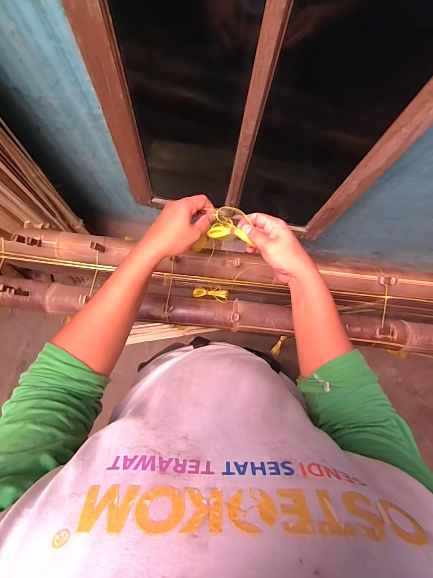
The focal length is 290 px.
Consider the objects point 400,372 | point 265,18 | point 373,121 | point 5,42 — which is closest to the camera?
point 265,18

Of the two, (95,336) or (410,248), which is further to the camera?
(410,248)

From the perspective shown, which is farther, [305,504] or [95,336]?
[95,336]

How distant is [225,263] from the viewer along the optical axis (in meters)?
0.653

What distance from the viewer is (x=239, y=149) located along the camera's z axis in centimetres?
60.9

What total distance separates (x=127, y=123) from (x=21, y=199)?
0.511 meters

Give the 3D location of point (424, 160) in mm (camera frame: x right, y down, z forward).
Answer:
(505, -312, 695)

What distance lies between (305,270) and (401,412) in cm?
163.2

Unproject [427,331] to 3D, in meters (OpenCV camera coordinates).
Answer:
(0.482, 0.096, 0.654)

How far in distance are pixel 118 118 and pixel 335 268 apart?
0.574 meters

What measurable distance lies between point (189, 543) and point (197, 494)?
31 millimetres

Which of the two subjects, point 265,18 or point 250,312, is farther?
point 250,312

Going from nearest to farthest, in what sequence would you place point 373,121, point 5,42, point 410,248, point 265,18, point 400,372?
point 265,18, point 5,42, point 373,121, point 410,248, point 400,372

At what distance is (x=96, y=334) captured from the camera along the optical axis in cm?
39.7

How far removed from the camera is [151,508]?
200 mm

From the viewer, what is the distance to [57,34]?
21.87 inches

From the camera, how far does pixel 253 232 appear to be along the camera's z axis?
1.546 feet

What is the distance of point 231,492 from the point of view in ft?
0.700

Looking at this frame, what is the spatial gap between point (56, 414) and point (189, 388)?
15.3cm

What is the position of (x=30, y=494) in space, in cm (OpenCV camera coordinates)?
(-14.1, 15.5, 21.7)

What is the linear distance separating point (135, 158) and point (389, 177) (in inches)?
27.18

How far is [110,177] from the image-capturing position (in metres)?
1.084

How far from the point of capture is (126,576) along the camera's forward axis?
166mm
